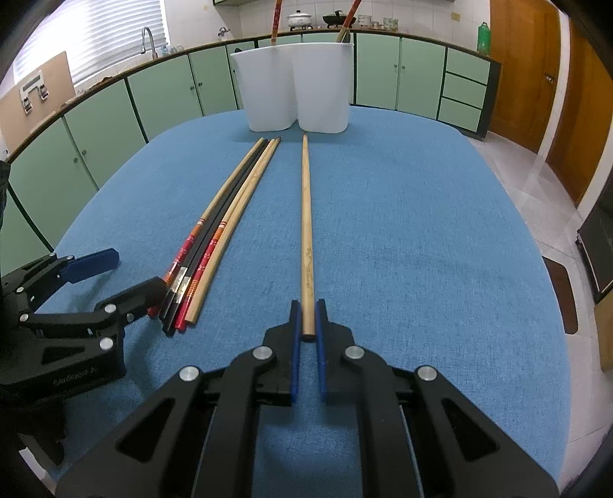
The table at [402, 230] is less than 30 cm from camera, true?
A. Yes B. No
A
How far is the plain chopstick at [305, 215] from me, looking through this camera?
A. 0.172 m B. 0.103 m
A
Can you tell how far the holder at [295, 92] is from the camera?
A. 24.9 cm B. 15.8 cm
A
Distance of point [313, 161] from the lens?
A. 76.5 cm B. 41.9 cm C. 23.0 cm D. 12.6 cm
C
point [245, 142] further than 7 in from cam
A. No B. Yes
B
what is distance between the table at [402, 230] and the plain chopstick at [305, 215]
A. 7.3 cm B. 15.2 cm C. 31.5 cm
A
